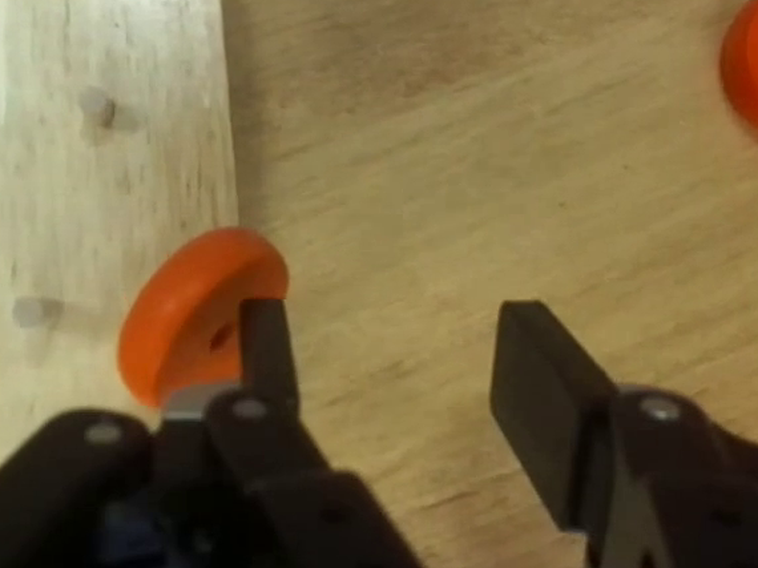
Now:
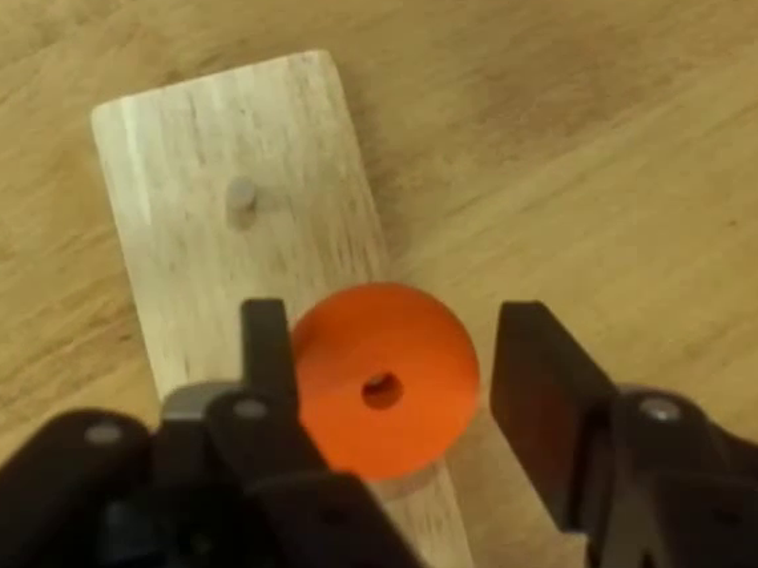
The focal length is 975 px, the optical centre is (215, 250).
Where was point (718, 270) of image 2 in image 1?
[540, 250]
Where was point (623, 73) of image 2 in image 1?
[474, 38]
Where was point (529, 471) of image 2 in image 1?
on the gripper
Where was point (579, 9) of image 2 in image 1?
out of view
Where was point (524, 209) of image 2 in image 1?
[352, 164]
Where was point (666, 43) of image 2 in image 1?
[524, 13]
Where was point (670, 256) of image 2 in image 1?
[493, 229]
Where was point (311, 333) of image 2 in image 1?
moved
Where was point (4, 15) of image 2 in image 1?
out of view
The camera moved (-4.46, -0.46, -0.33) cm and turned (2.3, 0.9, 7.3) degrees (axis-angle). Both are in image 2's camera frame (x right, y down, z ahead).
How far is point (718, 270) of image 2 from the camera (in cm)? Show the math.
Match in image 1: (540, 250)
Lens distortion: small
Corrected for the turn = (540, 250) rotated by (-2.3, -0.9, -7.3) degrees = (523, 249)
Parallax in x = 523 - 718 = -195 px
Pixels from centre = 523 - 215 = 308 px
Depth = (focal length * move right - pixels from centre * move ahead) / parallax = (975 * (-4.46) - 308 * (-0.33)) / (-195) = (-4348.5 - (-101.64)) / (-195) = -4246.86 / (-195) = 21.8 cm
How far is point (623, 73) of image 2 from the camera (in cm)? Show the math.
Match in image 1: (474, 38)
Lens distortion: small
Corrected for the turn = (474, 38) rotated by (-2.3, -0.9, -7.3) degrees = (429, 50)
Parallax in x = 429 - 623 = -194 px
Pixels from centre = 429 - 215 = 214 px
Depth = (focal length * move right - pixels from centre * move ahead) / parallax = (975 * (-4.46) - 214 * (-0.33)) / (-194) = (-4348.5 - (-70.62)) / (-194) = -4277.88 / (-194) = 22.1 cm
